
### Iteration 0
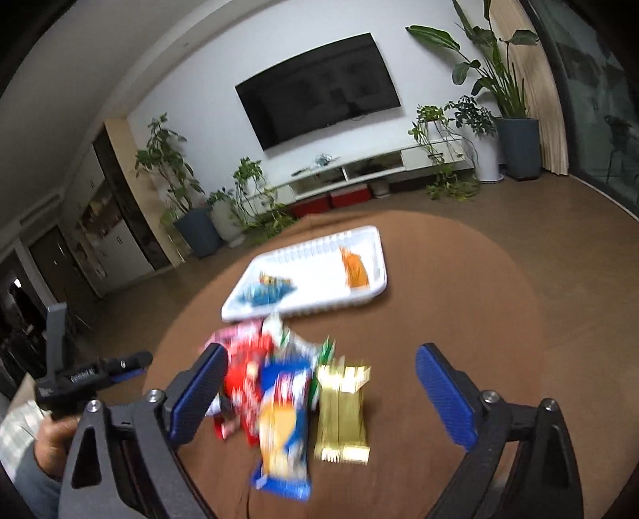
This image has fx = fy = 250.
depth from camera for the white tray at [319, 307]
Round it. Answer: About 0.4 m.
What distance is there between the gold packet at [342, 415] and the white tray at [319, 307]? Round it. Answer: About 0.2 m.

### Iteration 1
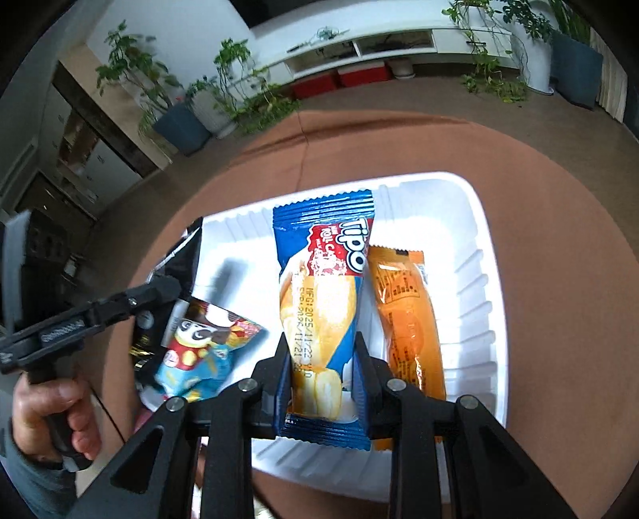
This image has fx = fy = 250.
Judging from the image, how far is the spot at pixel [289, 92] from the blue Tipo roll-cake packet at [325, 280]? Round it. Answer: About 2.0 m.
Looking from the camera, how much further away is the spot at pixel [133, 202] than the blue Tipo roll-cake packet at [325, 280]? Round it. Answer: About 2.2 m.
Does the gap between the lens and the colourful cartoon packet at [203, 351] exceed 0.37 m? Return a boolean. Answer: False
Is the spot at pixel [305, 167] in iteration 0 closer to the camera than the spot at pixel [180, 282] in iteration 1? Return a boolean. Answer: False
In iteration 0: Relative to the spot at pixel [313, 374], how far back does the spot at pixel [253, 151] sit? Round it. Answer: About 1.9 m.
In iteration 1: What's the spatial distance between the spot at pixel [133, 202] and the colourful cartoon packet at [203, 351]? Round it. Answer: About 3.3 m.
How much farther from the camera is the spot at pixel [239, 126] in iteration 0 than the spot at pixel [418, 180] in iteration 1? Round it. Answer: 1.9 m.
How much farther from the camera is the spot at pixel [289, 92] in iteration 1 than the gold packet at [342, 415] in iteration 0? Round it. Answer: 1.3 m.
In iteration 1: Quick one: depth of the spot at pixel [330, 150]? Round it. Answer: About 0.3 m.
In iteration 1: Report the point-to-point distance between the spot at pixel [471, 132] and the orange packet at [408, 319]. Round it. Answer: About 0.2 m.
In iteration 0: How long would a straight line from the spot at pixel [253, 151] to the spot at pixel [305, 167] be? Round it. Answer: About 0.6 m.
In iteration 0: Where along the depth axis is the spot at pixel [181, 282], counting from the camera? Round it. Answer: About 2.3 m.
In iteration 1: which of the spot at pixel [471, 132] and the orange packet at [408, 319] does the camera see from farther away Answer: The spot at pixel [471, 132].
